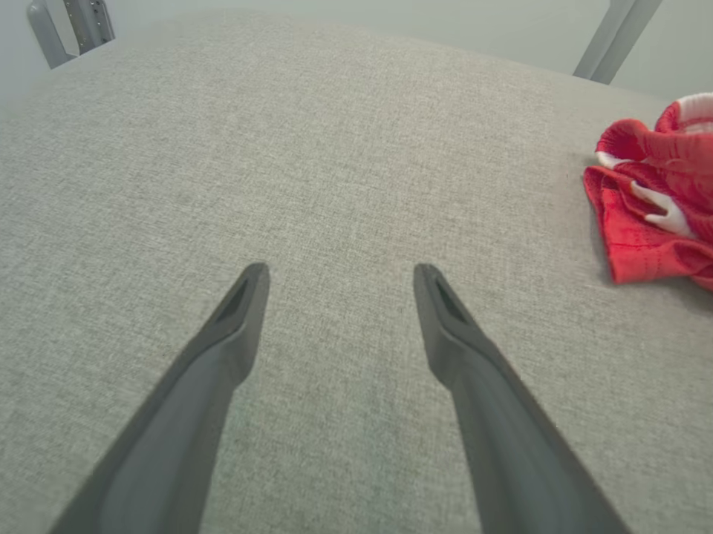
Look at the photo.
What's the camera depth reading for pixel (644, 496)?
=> 11.9 centimetres
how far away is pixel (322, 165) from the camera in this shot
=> 18.8 centimetres
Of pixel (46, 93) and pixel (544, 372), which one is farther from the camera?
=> Pixel (46, 93)
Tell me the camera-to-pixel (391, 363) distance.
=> 13.2 centimetres
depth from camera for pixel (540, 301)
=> 15.5 centimetres
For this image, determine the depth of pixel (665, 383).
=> 14.1 centimetres
